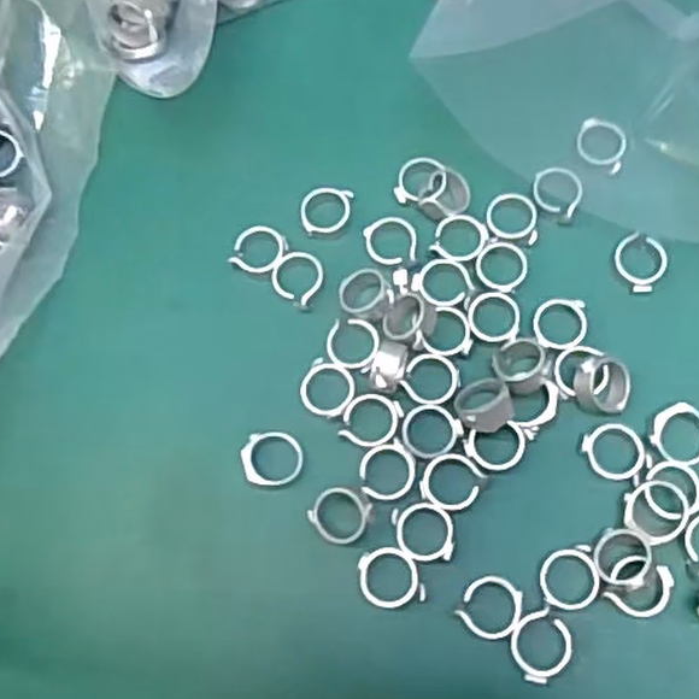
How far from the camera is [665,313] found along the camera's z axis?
335mm

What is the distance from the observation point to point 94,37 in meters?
0.376

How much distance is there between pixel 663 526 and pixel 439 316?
0.374ft

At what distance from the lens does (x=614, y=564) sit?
0.986ft

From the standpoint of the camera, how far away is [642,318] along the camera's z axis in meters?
0.335

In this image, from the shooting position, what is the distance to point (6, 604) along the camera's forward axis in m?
0.334

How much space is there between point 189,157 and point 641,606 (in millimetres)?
257

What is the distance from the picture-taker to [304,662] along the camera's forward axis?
0.310 metres

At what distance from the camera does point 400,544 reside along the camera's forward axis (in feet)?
1.028

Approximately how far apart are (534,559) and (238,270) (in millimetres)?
163

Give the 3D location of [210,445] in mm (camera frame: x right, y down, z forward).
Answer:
(-53, 37, 339)

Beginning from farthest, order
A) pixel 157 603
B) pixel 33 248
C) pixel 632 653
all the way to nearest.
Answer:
pixel 33 248 > pixel 157 603 > pixel 632 653

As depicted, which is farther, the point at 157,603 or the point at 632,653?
the point at 157,603

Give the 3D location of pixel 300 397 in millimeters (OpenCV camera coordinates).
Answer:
(-18, 18, 336)

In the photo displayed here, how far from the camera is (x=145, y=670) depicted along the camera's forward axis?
1.055 feet

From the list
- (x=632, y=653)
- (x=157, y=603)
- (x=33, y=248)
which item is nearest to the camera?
(x=632, y=653)

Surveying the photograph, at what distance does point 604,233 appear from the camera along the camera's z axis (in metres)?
0.342

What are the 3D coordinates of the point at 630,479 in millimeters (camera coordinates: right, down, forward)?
(104, 47, 311)

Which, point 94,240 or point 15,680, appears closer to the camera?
point 15,680

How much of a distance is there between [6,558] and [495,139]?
0.839 feet

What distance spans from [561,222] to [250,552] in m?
0.179

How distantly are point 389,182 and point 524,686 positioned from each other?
203mm

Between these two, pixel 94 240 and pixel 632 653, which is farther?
pixel 94 240
